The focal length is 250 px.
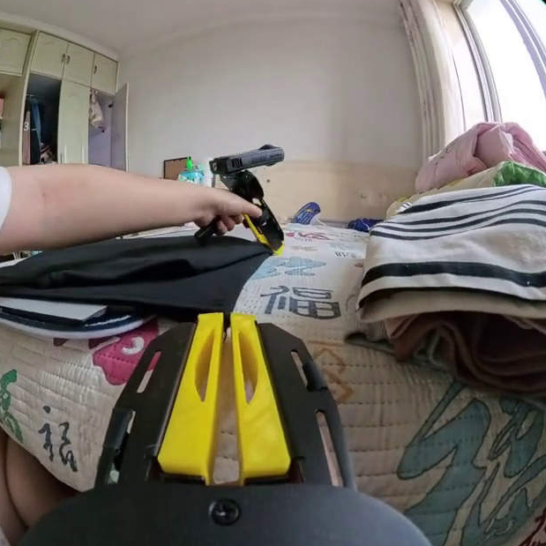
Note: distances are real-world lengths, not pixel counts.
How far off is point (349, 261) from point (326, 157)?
14.731 ft

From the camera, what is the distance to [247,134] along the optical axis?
4.96 metres

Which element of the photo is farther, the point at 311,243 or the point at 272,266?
the point at 311,243

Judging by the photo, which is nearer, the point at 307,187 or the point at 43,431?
the point at 43,431

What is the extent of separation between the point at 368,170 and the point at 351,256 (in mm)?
4344

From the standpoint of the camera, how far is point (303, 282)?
69.2 centimetres

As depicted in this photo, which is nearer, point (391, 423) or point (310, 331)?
point (391, 423)

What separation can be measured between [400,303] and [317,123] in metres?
5.43

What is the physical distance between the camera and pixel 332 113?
4.58m

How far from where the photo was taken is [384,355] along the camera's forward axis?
34.5cm

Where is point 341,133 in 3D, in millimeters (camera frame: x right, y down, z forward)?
(1434, -2803, 4651)

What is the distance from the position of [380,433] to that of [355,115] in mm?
5643

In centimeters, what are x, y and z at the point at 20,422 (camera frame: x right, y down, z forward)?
(-54.5, 30.2, 28.7)

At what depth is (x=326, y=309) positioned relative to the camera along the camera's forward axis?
0.51 meters

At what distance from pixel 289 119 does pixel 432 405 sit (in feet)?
18.35

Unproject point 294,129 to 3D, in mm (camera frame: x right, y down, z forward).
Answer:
(514, -2947, 4796)

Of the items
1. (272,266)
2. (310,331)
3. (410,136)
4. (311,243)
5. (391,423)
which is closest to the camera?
(391,423)

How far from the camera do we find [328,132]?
4695 mm

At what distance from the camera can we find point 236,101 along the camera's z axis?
480.2 cm

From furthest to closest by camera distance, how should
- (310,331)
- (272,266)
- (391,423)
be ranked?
1. (272,266)
2. (310,331)
3. (391,423)

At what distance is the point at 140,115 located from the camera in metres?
5.03

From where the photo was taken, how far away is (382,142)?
4.53 metres

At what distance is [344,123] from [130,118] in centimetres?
493.1
